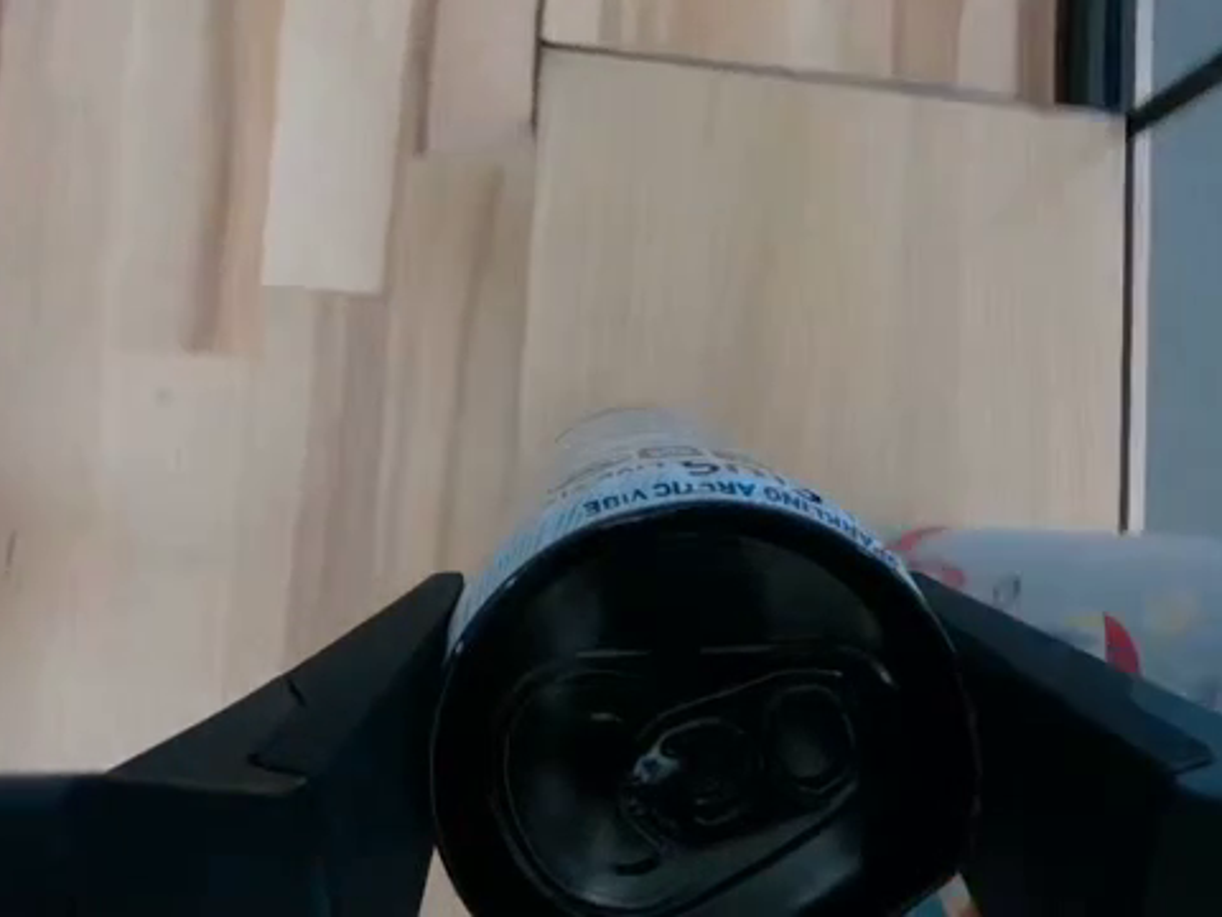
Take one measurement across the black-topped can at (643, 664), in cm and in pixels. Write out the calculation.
True size ≈ 5.0 cm
Edges: (446, 664), (955, 664)
Apparent size = 955 - 446 = 509 px
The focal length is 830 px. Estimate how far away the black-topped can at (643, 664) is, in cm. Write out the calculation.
Depth = focal length × true size / apparent size = 830 × 5.0 / 509 = 8.2 cm
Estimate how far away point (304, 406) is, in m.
0.286
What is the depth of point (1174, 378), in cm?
123.9
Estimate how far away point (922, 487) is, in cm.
26.1
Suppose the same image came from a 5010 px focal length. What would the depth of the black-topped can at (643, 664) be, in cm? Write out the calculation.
Depth = focal length × true size / apparent size = 5010 × 5.0 / 509 = 49.2 cm
